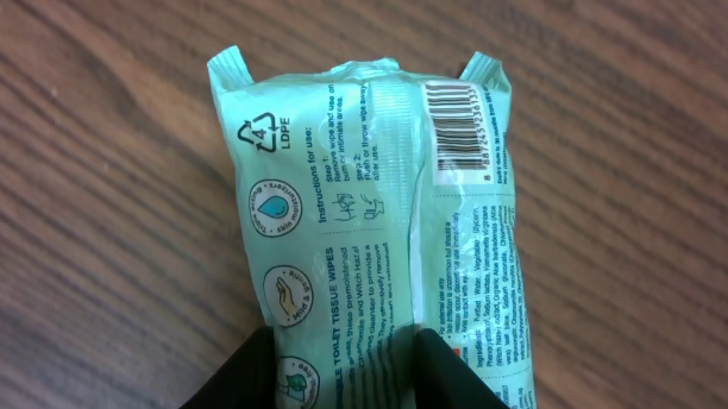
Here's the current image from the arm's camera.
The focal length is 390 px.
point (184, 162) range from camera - 11 centimetres
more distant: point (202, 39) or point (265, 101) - Point (202, 39)
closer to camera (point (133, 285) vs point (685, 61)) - Point (133, 285)
